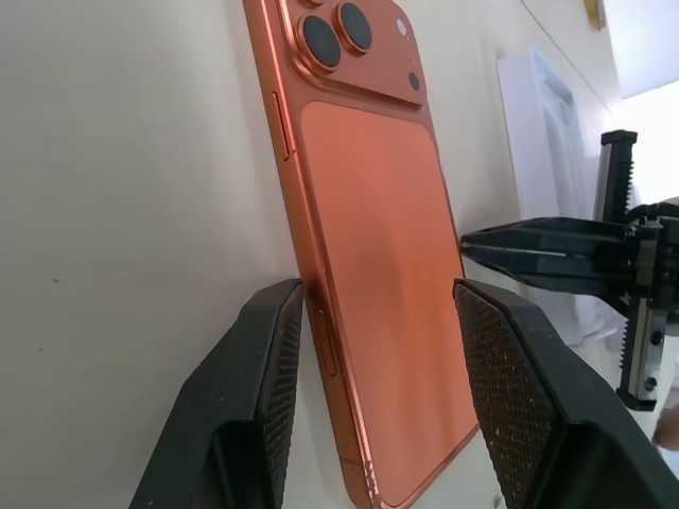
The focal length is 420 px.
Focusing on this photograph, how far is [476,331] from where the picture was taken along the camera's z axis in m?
0.095

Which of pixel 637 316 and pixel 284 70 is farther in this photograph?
pixel 637 316

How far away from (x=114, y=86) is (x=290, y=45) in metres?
0.044

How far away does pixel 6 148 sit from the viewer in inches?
2.68

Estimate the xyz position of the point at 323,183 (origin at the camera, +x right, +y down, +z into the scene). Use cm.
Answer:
(-0.4, -1.8, 10.7)

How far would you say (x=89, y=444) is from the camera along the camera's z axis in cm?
7.0

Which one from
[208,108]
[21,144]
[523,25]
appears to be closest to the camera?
[21,144]

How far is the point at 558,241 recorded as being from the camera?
0.172 metres

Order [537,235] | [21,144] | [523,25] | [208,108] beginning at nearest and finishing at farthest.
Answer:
[21,144] < [208,108] < [537,235] < [523,25]

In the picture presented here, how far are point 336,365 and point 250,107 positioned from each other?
0.222ft

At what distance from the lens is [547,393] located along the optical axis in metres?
0.060

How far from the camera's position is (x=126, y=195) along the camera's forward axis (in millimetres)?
80

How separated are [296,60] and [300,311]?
0.064 meters

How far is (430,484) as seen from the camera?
119mm

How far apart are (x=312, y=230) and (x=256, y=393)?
0.048 m

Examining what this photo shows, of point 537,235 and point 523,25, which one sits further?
point 523,25

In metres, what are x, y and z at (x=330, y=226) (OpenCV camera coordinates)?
(-0.002, -0.007, 0.106)

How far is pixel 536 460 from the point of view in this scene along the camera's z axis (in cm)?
6.2

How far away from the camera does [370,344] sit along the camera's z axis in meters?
0.113

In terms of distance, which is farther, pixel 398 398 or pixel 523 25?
pixel 523 25

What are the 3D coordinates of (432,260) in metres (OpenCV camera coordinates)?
(0.033, 0.002, 0.149)

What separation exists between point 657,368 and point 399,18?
17.5cm

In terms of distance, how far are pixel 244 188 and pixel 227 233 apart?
1.3 centimetres
